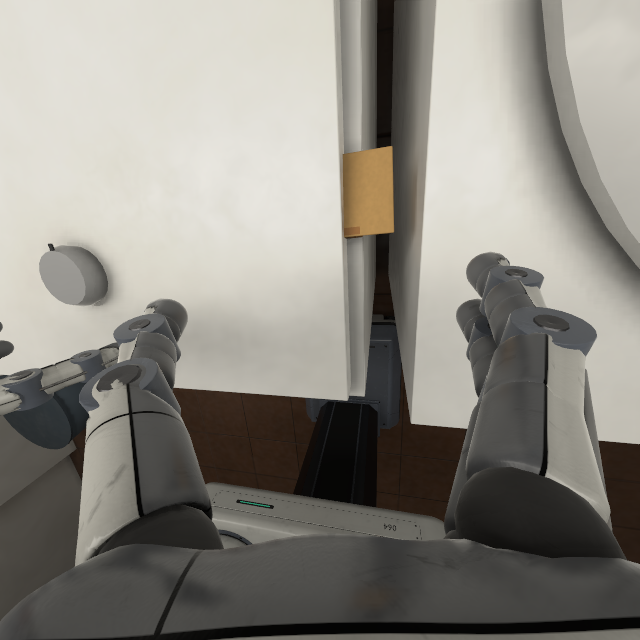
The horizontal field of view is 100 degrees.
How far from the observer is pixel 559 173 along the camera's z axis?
226 mm

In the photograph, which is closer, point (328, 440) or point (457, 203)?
point (457, 203)

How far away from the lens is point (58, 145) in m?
0.322

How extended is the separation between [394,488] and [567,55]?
2059 mm

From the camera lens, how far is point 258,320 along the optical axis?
1.136 feet

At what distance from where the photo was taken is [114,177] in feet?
1.052

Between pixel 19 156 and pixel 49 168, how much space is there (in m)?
0.044

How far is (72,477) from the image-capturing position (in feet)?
8.026

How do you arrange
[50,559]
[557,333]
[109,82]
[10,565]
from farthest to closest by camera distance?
[50,559]
[10,565]
[109,82]
[557,333]

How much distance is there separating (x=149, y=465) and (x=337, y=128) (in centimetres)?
29.8

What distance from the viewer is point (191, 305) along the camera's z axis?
1.180 ft

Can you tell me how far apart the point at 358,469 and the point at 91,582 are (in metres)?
1.027

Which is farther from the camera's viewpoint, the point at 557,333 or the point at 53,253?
the point at 53,253

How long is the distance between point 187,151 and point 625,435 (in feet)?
1.854

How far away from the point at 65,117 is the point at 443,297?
471mm

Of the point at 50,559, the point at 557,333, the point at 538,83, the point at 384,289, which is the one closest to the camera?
the point at 557,333

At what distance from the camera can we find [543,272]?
25.3 centimetres

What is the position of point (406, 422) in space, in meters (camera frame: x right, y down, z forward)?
(0.506, 0.599, 1.567)

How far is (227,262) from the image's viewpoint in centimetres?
32.8

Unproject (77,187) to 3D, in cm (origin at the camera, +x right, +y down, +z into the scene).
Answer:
(-30.3, -16.6, 33.5)

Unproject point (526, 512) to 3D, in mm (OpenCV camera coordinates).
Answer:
(27, 25, 34)

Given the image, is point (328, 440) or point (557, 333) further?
point (328, 440)

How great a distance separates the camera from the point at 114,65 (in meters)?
0.279
